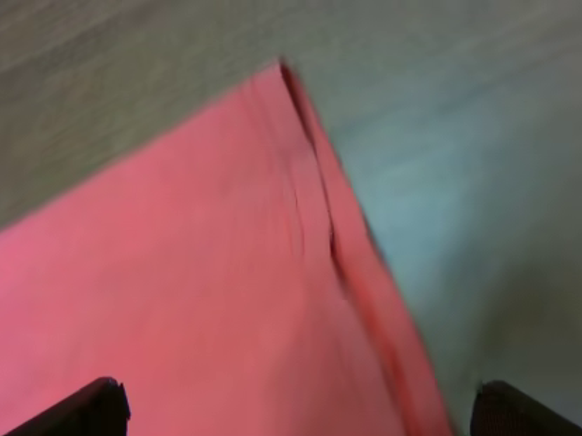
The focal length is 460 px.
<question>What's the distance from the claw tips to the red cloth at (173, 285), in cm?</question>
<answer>12.3 cm</answer>
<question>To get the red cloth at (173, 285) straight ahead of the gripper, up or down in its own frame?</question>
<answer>down</answer>
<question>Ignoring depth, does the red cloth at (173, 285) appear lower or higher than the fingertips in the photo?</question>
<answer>higher</answer>
